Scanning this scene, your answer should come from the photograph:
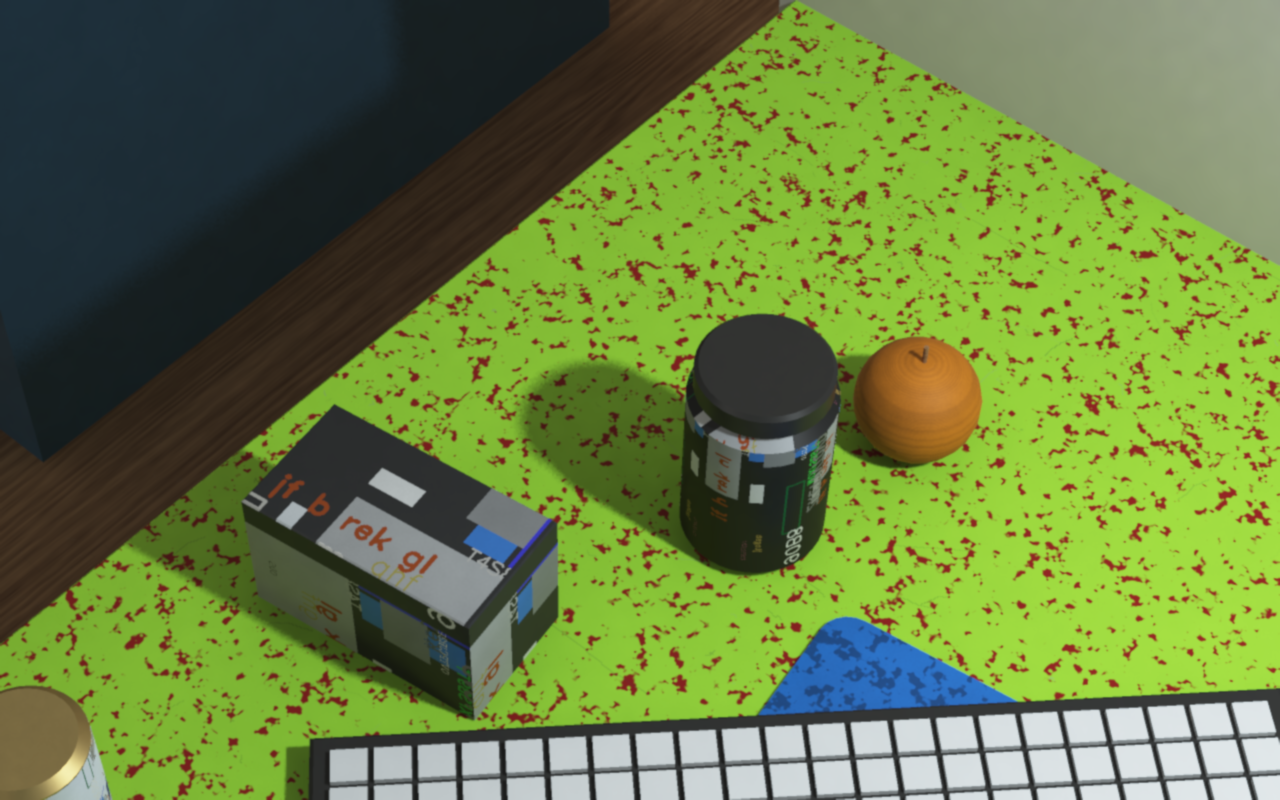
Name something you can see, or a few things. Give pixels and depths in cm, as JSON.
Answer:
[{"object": "box", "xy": [404, 559], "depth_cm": 101.7}]

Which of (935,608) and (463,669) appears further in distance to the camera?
(935,608)

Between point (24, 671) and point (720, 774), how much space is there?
0.320m

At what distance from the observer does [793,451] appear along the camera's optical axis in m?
1.033

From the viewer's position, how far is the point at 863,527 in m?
1.126

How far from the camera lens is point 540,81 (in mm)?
2379

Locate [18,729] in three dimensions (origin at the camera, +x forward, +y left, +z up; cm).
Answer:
(88.9, 23.6, -12.5)

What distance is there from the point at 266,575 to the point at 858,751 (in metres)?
0.280

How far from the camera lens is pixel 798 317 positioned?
1212 mm

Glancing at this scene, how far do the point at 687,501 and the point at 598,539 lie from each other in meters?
0.053

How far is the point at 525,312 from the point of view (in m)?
1.210

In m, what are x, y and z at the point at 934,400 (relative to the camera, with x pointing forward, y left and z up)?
(1.110, -0.139, 0.000)

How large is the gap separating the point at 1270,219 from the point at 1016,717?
1.122ft

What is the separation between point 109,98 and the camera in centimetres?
186.6

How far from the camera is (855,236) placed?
1.250 metres

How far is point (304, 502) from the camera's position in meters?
1.035

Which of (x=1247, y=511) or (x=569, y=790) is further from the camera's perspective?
(x=1247, y=511)

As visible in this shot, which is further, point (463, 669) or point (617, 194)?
point (617, 194)
